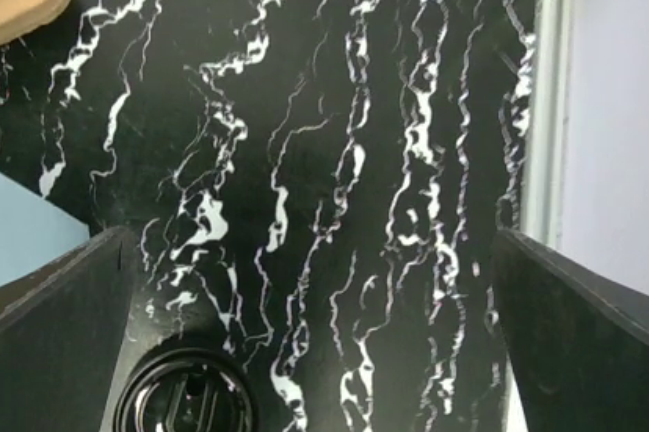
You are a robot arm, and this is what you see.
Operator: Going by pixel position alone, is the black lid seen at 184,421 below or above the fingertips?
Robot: below
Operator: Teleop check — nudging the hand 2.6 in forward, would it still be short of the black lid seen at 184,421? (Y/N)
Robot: N
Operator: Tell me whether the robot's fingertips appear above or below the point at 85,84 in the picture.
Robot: below
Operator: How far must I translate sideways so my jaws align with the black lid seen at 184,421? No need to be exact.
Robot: 3 in to the left
